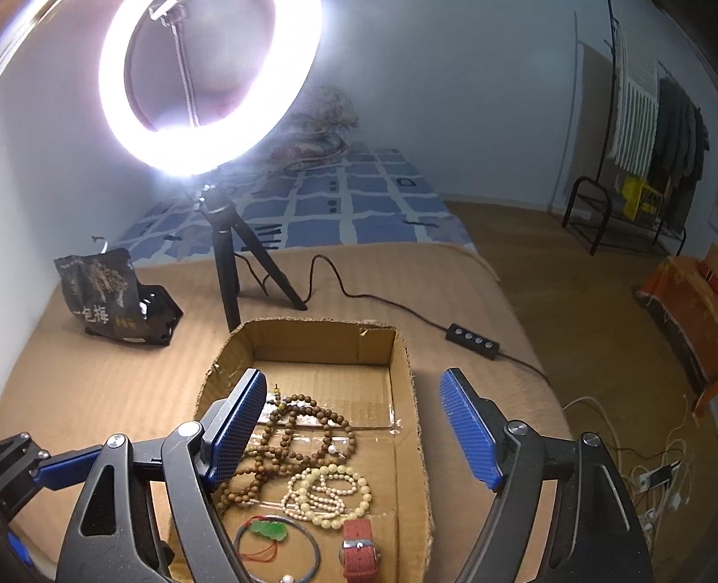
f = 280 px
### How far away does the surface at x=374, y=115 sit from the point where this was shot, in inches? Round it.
Approx. 49 in

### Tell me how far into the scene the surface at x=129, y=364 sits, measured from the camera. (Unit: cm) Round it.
Approx. 28 cm

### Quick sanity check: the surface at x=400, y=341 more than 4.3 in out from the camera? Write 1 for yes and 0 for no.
1

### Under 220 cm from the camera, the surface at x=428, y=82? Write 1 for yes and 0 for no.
1

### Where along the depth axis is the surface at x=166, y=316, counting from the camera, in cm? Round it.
Approx. 32 cm

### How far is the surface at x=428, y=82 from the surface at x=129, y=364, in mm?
Approx. 1605 mm

